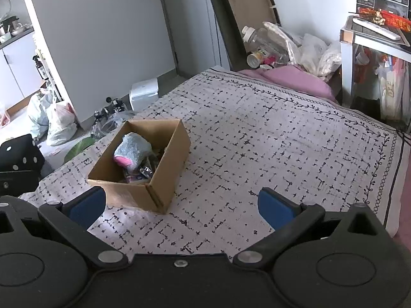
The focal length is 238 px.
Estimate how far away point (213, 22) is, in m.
1.416
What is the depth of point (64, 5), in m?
1.191
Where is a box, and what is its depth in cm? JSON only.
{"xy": [162, 173], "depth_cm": 44.2}
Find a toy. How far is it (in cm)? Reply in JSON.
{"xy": [131, 152], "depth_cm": 49.3}
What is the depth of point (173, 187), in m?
0.488
